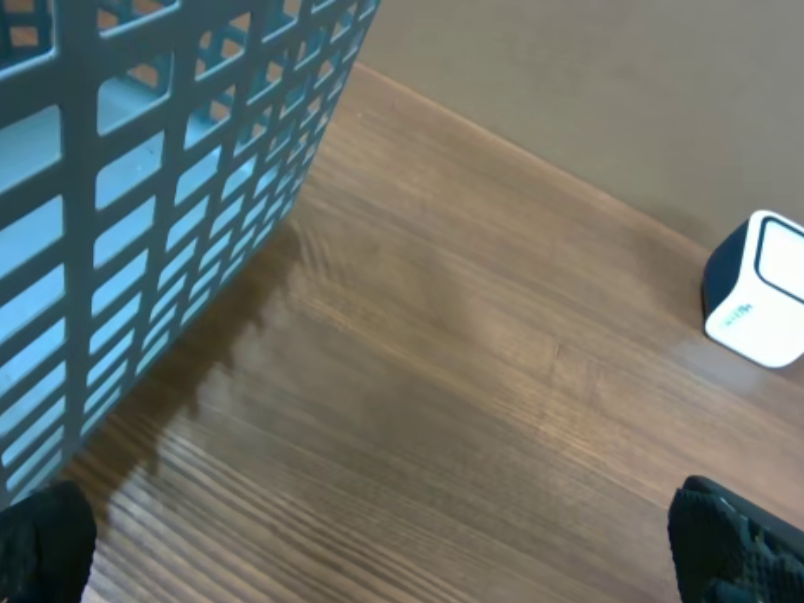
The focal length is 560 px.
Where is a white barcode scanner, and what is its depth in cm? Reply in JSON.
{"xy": [768, 287], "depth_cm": 49.2}
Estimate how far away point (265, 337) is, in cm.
35.6
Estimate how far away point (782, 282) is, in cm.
49.7
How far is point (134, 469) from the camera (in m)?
0.279
